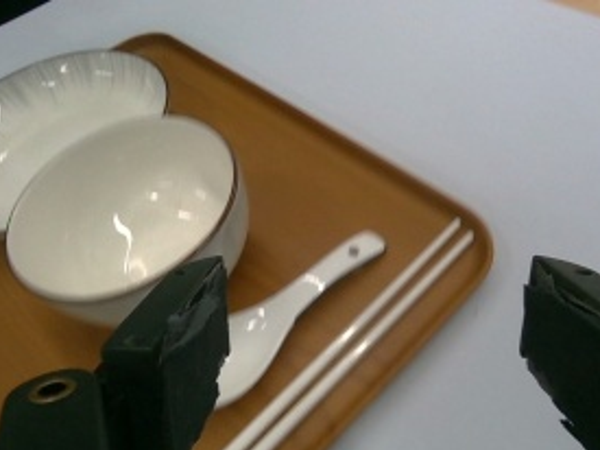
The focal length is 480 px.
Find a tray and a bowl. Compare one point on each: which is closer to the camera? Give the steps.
Tray: pixel (328, 191), depth ≈ 29.8 cm
Bowl: pixel (132, 206), depth ≈ 26.1 cm
Comparison: 26.1 < 29.8
Closer: bowl
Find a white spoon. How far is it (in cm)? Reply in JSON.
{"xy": [260, 324], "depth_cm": 23.8}
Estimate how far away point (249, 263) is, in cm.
27.4
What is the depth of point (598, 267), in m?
0.247
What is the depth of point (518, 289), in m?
0.246
